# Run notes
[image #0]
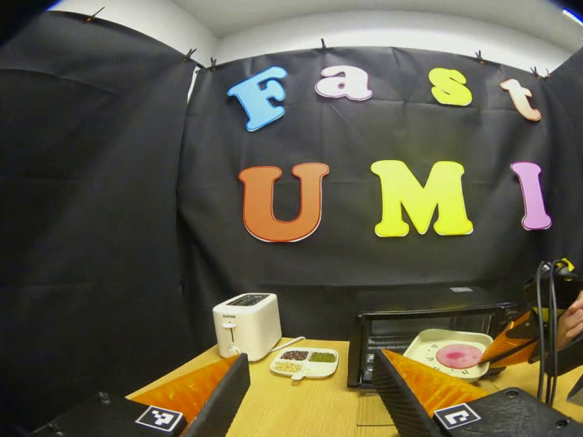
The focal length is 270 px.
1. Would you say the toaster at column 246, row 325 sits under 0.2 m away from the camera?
no
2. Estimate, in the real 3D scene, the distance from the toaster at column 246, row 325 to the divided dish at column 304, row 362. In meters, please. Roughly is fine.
About 0.16 m, straight-line.
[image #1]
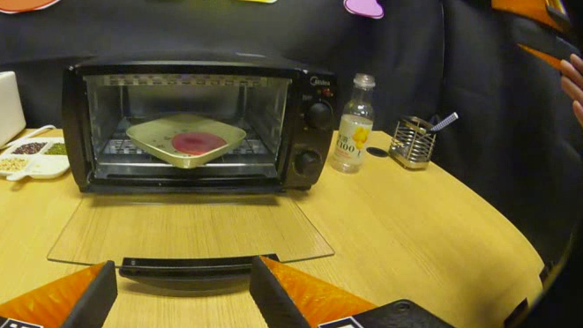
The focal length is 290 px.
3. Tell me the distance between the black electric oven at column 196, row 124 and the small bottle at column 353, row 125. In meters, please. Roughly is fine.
Close to 0.26 m.
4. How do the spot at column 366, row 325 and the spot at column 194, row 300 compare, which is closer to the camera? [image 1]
The spot at column 366, row 325 sits closer.
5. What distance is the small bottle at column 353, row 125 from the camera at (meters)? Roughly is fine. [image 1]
Roughly 0.46 m.
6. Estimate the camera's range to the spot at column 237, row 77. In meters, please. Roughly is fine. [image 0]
I'd say 0.98 m.
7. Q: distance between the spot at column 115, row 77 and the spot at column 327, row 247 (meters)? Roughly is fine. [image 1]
It comes to 0.32 m.
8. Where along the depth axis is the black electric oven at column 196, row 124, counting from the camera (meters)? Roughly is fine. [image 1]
About 0.44 m.
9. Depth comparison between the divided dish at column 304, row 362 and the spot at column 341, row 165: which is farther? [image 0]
It's the spot at column 341, row 165.
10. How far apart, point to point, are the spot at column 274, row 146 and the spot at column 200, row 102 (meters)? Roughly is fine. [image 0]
It comes to 0.40 m.
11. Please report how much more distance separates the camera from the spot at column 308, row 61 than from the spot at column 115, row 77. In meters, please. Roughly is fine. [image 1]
By about 0.47 m.
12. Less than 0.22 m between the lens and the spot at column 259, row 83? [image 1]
no
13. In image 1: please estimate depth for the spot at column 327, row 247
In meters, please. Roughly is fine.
It's roughly 0.32 m from the lens.
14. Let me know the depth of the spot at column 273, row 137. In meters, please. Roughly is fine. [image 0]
Somewhere near 0.91 m.
